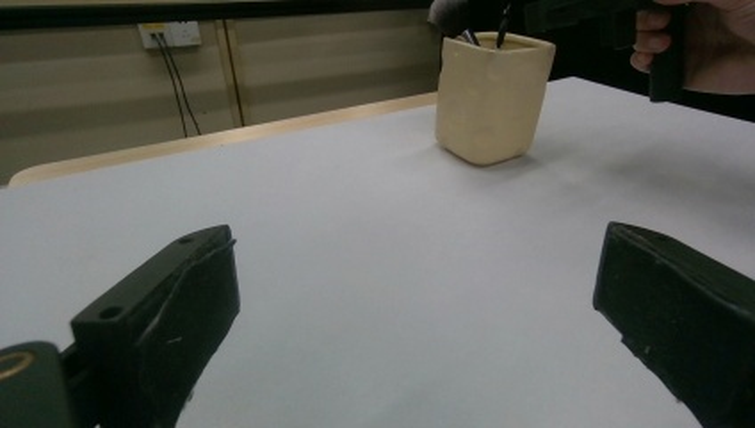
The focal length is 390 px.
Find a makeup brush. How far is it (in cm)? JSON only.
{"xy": [454, 24], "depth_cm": 34.9}
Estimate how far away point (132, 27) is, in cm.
116.4
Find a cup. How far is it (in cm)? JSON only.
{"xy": [494, 79], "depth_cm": 32.6}
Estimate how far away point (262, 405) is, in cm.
17.7
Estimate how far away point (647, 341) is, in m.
0.079
